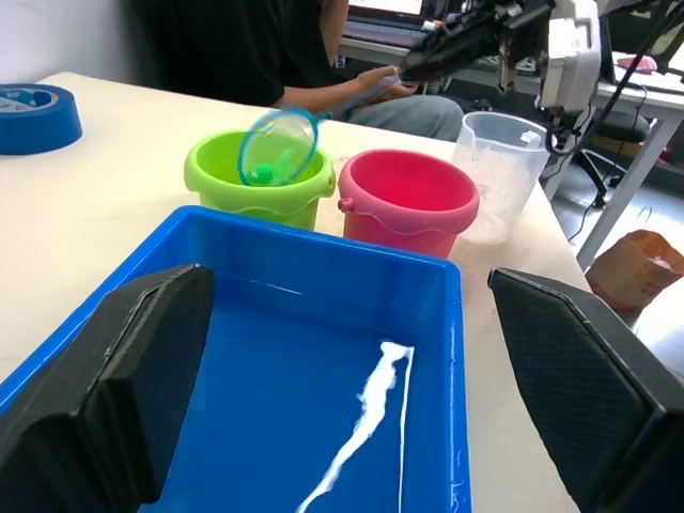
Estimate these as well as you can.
- how far away is pixel column 437, row 222 from the camera in this shot
A: 100.6 cm
B: 54.2 cm
C: 29.2 cm
- C
- What's nearer the camera in this picture, pixel column 457, row 164 or pixel column 421, row 298?
A: pixel column 421, row 298
B: pixel column 457, row 164
- A
- Hey, which is nearer the camera, pixel column 182, row 364 or pixel column 406, row 99?
A: pixel column 182, row 364
B: pixel column 406, row 99
- A
- Is pixel column 295, row 37 farther from the camera than pixel column 32, row 97, or is it the other way around?
A: pixel column 295, row 37
B: pixel column 32, row 97
- A
- how far away is pixel column 182, row 364 from pixel column 437, row 222
A: 24.0 cm
B: 63.6 cm
C: 39.1 cm
- A
